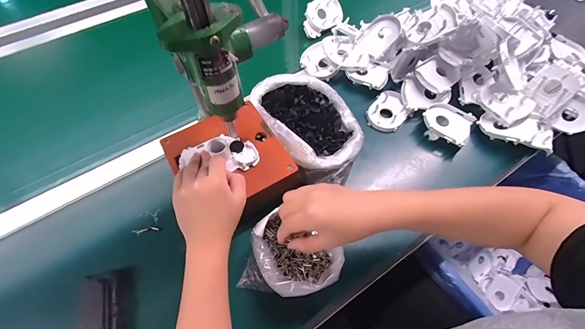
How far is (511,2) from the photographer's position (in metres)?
0.596

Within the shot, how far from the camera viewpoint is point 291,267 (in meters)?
0.352

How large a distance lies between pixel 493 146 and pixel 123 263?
0.603m

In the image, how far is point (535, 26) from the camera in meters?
0.502

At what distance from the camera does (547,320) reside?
24.6cm

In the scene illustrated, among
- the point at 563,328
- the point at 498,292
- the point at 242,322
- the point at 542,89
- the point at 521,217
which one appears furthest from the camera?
the point at 498,292

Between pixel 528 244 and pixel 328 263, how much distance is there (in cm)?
22.3

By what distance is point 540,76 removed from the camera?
477 mm

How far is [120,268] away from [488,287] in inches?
31.71

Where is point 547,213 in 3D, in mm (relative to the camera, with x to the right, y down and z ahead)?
(271, 52, 304)

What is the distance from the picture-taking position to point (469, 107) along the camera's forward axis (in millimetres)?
517

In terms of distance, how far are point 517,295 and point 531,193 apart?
53.2cm

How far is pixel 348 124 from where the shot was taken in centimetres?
50.0

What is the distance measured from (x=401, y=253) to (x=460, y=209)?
11.9 centimetres

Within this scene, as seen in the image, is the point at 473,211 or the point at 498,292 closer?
the point at 473,211

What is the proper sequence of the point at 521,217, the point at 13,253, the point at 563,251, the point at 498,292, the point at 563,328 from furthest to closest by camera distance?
1. the point at 498,292
2. the point at 13,253
3. the point at 521,217
4. the point at 563,251
5. the point at 563,328

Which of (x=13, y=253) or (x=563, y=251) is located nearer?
(x=563, y=251)

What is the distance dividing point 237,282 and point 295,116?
0.917 ft

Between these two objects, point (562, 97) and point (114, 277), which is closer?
point (114, 277)

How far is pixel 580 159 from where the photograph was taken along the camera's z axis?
116.6 cm

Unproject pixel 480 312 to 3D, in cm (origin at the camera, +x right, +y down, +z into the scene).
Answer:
(33.3, 26.3, 50.7)

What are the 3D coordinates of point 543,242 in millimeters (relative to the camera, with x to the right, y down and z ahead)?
(269, 84, 306)

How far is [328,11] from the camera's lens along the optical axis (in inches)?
24.91
